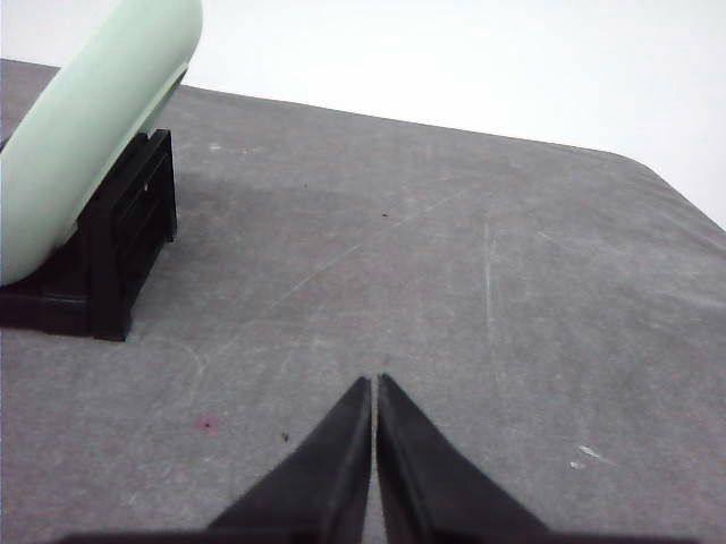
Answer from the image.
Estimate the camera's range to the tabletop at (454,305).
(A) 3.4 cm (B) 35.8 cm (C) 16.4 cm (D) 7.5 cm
B
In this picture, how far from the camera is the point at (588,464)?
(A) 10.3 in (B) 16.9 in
A
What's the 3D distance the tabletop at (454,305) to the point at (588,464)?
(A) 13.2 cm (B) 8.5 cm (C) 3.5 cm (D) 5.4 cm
A
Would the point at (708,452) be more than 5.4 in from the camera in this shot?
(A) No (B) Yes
B
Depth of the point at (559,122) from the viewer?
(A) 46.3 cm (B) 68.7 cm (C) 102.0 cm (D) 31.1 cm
B
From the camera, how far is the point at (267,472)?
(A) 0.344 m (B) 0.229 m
B
